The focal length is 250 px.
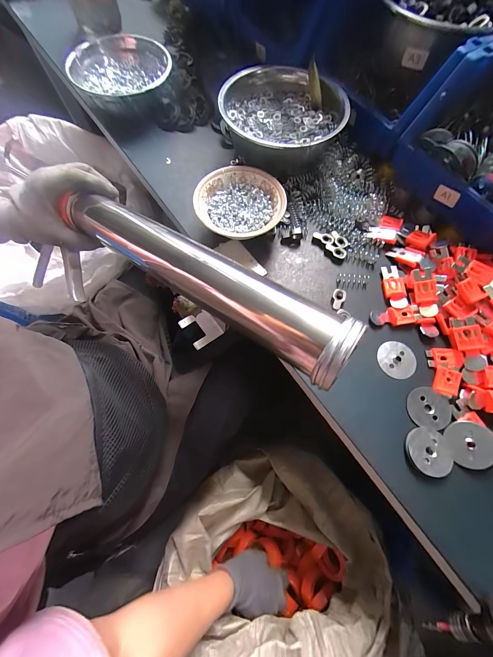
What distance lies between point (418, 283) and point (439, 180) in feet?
0.492

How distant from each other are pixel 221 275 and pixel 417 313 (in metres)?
0.264

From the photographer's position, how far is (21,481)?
176 mm

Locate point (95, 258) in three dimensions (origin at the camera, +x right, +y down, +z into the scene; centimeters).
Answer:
(-27.7, -12.8, 46.5)

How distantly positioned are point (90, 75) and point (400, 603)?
0.987 m

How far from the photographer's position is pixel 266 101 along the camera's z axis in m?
0.406

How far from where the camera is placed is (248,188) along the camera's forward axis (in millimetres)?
365

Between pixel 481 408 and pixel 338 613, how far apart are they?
1.204 ft

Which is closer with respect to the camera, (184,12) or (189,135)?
(189,135)

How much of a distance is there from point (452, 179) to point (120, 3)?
0.825 m

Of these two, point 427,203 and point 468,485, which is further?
point 427,203

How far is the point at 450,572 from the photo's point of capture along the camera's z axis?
27.0cm

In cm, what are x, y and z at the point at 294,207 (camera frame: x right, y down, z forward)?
(7.2, -18.0, 37.9)

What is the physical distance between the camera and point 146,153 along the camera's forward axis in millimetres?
422

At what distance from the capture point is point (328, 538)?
0.456 m

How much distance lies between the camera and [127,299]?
1.611 ft

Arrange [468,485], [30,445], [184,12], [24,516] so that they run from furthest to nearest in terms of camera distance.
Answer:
[184,12], [468,485], [30,445], [24,516]

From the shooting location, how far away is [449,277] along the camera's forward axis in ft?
1.083

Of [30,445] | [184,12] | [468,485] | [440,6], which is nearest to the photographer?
[30,445]

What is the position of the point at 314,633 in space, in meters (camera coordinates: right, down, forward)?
(0.096, 0.433, 0.361)

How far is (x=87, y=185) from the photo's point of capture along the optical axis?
29.5cm

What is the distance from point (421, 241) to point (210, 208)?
29.2cm

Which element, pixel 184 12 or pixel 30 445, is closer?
pixel 30 445
